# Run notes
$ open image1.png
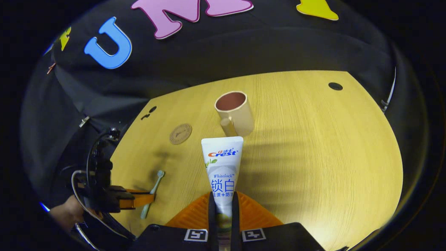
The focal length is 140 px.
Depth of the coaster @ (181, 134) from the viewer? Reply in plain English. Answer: Depth: 17.4 inches.
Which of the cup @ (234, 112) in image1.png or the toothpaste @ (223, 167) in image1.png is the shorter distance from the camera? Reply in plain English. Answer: Looks like the toothpaste.
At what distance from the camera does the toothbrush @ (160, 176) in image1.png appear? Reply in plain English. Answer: 13.0 inches, roughly.
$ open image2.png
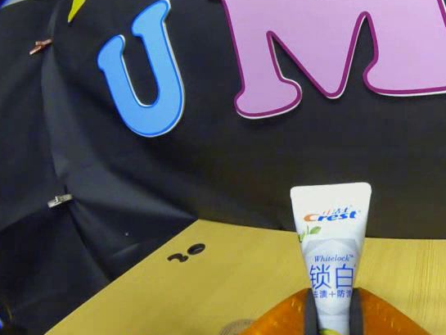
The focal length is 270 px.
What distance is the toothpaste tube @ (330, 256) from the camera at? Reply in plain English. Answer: Approximately 4.6 inches.
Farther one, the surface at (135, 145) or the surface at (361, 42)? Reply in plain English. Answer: The surface at (135, 145) is further away.
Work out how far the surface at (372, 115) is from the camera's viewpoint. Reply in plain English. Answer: 12.4 inches or so.
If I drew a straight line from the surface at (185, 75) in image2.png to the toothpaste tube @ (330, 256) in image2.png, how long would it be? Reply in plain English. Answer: approx 17.6 inches
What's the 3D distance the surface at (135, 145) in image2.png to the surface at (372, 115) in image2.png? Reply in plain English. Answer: Approximately 24.0 inches.
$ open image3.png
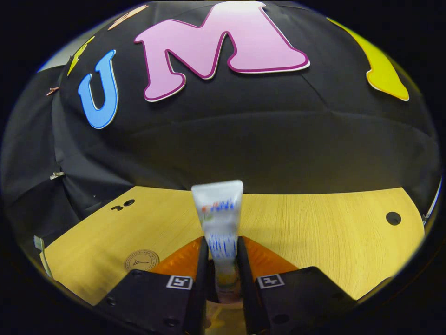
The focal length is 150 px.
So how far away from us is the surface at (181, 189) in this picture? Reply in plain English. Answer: Close to 20.2 inches.
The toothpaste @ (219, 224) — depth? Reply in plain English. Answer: I'd estimate 4.5 inches.
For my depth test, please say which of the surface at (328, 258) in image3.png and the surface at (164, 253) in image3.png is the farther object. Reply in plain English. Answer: The surface at (164, 253) in image3.png lies farther out.
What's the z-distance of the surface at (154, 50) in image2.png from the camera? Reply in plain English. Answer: Roughly 18.7 inches from the viewpoint.
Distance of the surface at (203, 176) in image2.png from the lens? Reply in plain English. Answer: Maybe 24.9 inches.
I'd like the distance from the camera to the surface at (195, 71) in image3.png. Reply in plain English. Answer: The camera is 9.5 inches from the surface at (195, 71) in image3.png.
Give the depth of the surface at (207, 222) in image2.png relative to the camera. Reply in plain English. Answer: The surface at (207, 222) in image2.png sits about 32.5 inches away.
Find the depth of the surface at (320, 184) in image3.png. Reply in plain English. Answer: It's roughly 12.0 inches from the lens.
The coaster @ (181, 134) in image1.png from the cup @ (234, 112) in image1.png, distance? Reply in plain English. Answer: I get 9.2 inches.
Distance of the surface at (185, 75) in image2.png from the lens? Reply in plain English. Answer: Around 18.5 inches.
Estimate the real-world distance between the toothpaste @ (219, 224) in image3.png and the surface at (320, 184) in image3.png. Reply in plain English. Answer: Looks like 12.1 inches.
